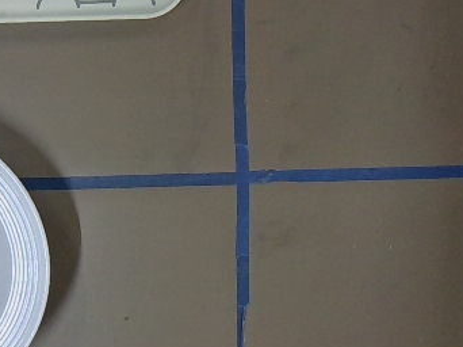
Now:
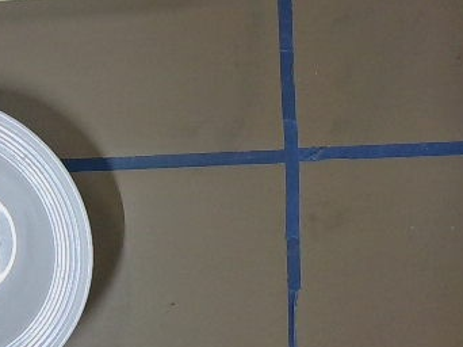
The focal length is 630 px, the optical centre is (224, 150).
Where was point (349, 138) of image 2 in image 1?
[297, 163]
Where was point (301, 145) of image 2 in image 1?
[252, 168]
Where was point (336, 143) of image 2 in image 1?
[284, 166]
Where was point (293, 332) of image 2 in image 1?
[241, 345]
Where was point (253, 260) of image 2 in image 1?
[205, 277]
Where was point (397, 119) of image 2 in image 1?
[341, 146]
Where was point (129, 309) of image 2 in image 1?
[84, 324]
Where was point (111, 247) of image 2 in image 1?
[68, 263]
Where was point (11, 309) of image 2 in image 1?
out of view
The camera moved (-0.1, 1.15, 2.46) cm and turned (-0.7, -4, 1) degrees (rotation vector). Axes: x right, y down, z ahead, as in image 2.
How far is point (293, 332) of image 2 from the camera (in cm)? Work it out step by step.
In image 1: (241, 345)
Lens distortion: small
Corrected for the turn = (241, 345) rotated by (0.7, 4, -1) degrees = (288, 337)
Parallax in x = 288 - 293 = -5 px, too small to triangulate
Depth by eye ≈ 48.2 cm
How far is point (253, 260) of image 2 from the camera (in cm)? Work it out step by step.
In image 1: (205, 277)
Lens distortion: small
Corrected for the turn = (205, 277) rotated by (0.7, 4, -1) degrees = (251, 269)
Parallax in y = 269 - 260 = 9 px, too small to triangulate
Depth by eye ≈ 47.5 cm
